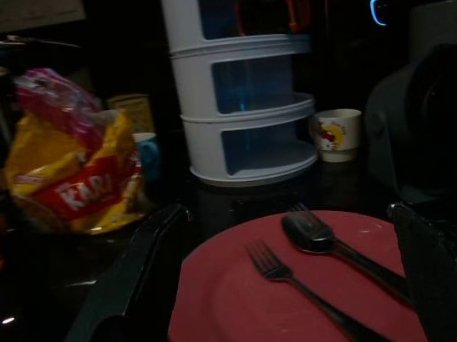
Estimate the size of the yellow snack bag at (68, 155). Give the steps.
Real span: about 20.4 cm
Edge pixels: (52, 71), (84, 233)
Span in the image = sqrt((84 - 52)^2 + (233 - 71)^2) = 165 px
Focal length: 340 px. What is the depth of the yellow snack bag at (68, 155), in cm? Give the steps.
Distance from the camera = focal length * real span / span in the image = 340 * 20.4 / 165 = 42.0 cm
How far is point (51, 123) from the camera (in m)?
0.43
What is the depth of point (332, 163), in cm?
60.1
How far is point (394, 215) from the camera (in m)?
0.11
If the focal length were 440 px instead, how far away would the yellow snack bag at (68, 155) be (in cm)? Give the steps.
Distance from the camera = focal length * real span / span in the image = 440 * 20.4 / 165 = 54.4 cm
